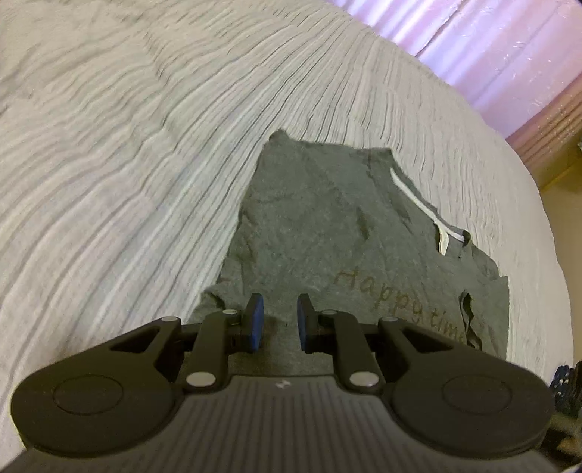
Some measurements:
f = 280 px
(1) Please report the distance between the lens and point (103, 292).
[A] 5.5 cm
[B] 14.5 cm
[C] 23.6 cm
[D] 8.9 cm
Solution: B
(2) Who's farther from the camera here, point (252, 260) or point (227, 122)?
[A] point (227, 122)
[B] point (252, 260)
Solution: A
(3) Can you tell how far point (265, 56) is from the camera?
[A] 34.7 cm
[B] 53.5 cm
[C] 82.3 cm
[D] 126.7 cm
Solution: A
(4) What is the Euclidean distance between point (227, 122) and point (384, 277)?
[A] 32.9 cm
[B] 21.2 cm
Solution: B
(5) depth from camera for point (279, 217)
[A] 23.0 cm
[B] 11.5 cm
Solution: A
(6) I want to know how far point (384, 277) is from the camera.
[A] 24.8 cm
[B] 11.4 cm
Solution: A
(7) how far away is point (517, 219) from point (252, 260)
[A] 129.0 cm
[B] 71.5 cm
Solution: B
